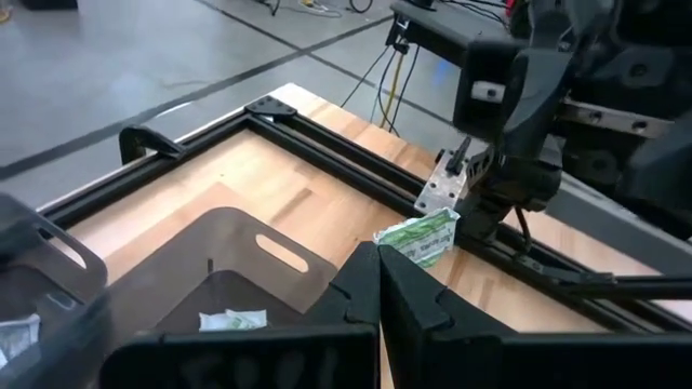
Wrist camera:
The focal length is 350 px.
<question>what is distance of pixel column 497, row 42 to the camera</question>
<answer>8 in</answer>
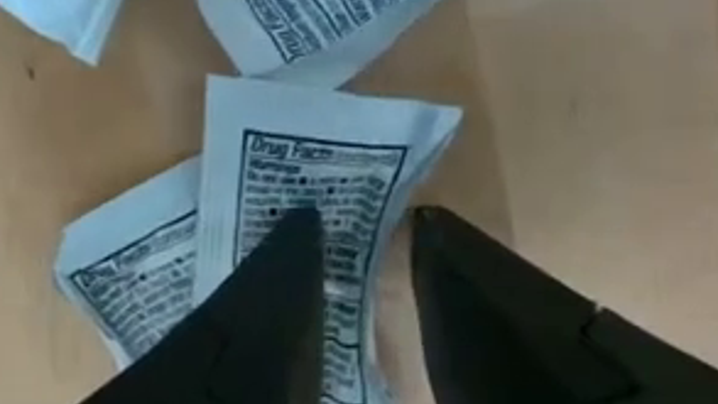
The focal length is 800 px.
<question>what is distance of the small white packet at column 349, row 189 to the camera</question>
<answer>4 in</answer>
